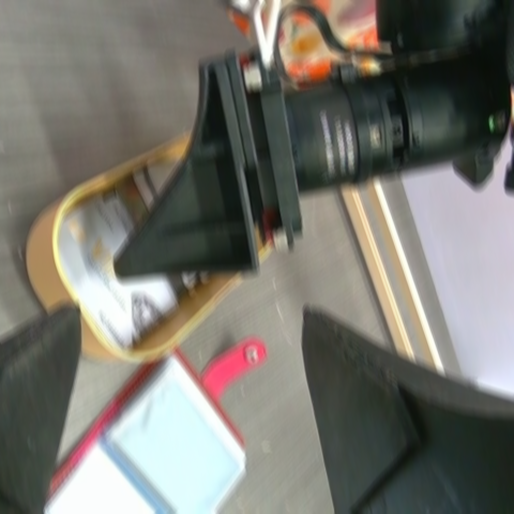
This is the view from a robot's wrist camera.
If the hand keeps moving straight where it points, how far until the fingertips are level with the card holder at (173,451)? 0.9 centimeters
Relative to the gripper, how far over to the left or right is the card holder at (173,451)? 1.3 centimeters to the left
